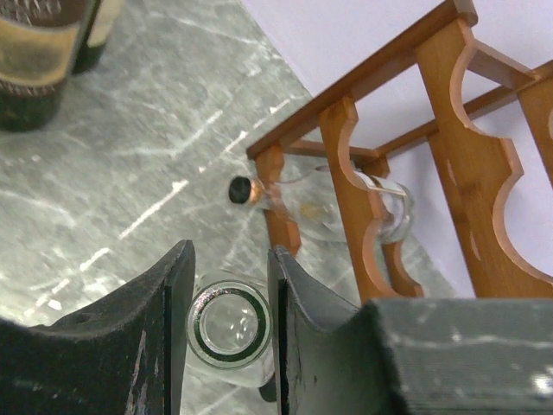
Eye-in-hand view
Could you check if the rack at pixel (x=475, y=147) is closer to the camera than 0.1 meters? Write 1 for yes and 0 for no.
0
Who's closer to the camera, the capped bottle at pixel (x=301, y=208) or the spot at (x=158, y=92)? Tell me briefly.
the spot at (x=158, y=92)
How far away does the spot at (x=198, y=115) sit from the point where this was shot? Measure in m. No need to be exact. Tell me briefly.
Around 0.44 meters.
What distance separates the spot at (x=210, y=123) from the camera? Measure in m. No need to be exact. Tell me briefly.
Roughly 0.44 meters.
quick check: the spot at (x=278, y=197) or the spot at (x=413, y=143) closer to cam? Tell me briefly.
The spot at (x=278, y=197) is closer.
